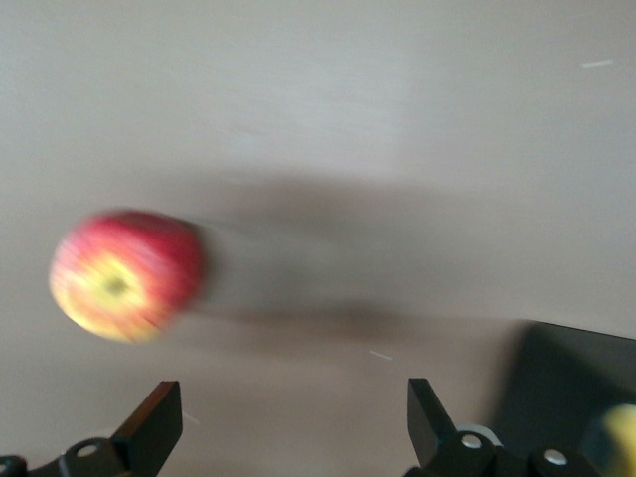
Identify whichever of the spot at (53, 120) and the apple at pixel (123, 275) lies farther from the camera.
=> spot at (53, 120)
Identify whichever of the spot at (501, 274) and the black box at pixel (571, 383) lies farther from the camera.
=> spot at (501, 274)
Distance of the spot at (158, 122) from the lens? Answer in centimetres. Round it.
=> 23
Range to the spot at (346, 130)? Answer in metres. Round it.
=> 0.23
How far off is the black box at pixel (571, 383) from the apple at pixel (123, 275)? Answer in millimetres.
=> 241
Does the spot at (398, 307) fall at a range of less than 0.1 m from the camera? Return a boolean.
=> False
